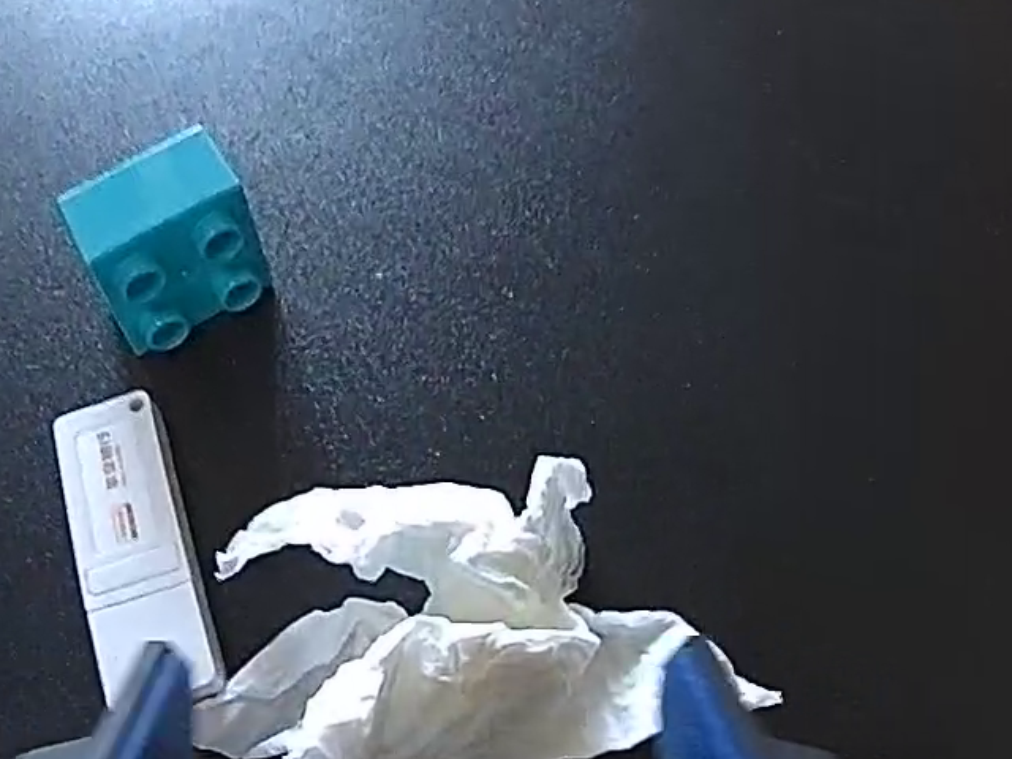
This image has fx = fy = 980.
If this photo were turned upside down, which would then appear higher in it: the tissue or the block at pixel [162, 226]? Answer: the tissue
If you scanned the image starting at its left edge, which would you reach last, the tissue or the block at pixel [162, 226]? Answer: the tissue
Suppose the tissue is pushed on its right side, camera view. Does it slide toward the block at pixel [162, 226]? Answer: yes
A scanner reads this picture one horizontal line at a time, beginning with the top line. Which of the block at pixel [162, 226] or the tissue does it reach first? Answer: the block
